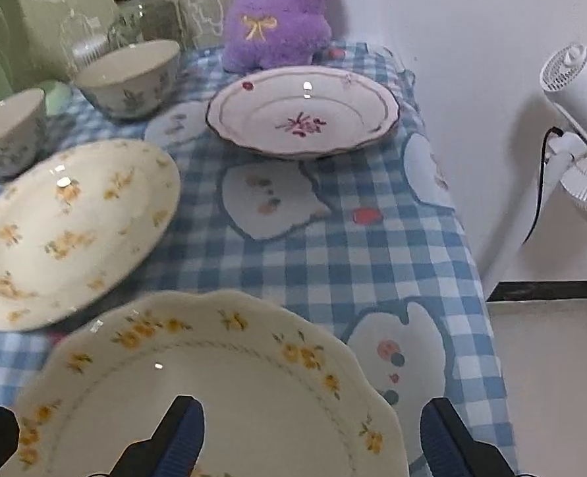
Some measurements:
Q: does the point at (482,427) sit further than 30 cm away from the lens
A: no
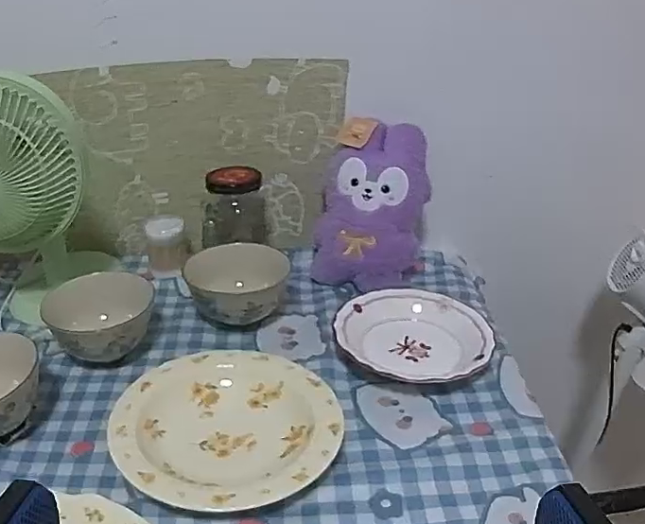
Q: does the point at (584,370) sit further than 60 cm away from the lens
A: yes
